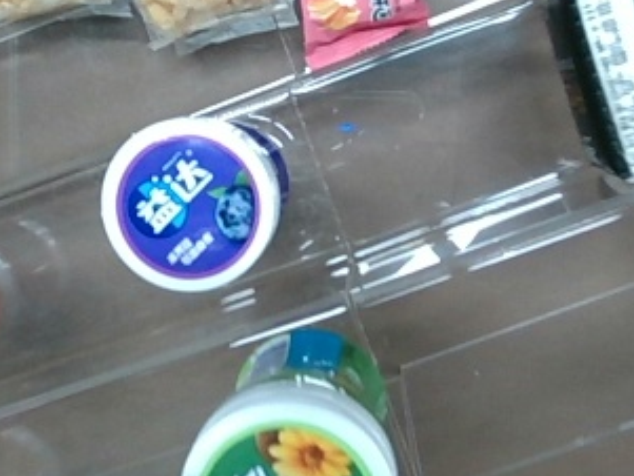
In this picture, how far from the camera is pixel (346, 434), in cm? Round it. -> 20 centimetres
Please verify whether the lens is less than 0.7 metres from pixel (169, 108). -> Yep
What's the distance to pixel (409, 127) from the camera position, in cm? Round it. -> 41 centimetres
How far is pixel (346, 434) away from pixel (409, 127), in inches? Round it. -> 10 inches
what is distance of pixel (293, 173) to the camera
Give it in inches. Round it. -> 16 inches
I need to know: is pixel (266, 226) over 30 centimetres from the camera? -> Nope
